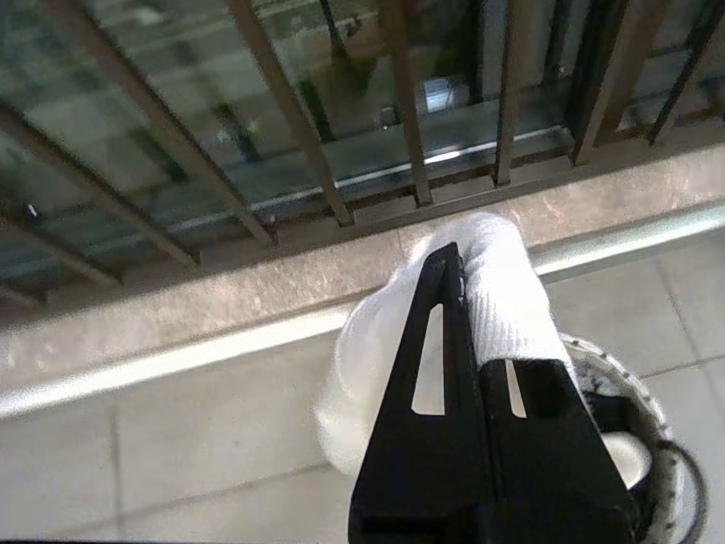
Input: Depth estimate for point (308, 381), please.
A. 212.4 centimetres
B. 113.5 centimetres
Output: B
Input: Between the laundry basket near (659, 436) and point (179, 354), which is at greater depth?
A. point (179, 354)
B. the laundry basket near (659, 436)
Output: A
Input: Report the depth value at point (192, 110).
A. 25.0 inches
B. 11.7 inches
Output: A
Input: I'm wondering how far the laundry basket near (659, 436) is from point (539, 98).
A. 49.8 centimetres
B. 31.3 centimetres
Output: A
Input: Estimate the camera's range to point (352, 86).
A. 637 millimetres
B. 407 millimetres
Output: A
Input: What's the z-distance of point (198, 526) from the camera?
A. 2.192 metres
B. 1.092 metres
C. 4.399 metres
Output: B
